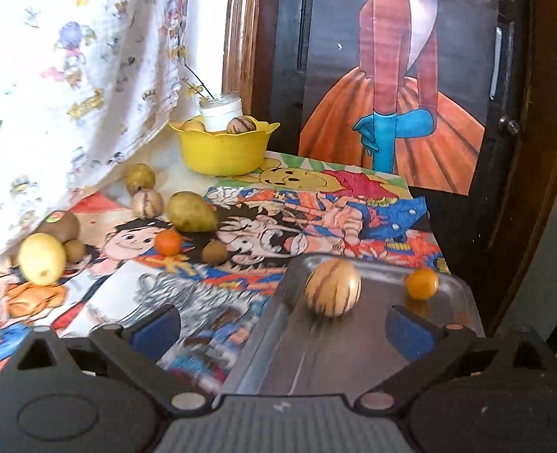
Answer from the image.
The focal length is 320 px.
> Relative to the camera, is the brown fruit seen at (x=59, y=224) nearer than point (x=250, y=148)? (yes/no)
yes
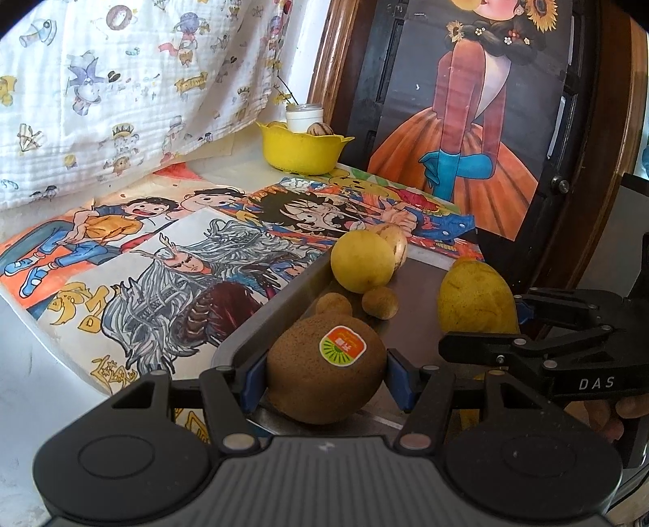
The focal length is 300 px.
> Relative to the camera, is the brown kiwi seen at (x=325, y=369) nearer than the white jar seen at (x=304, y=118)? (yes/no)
yes
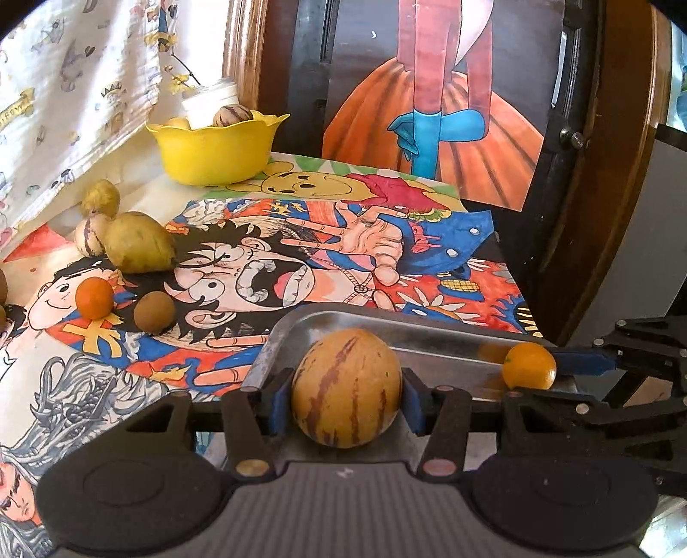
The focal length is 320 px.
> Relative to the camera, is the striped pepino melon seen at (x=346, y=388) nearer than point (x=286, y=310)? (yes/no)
yes
